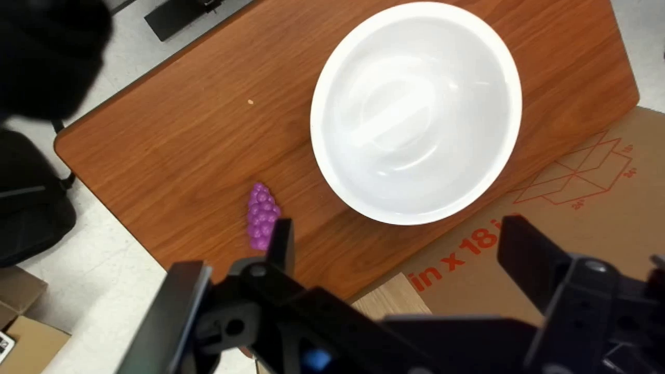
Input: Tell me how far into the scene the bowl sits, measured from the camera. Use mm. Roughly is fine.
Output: Roughly 382 mm.
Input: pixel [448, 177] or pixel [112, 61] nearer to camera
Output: Pixel [448, 177].
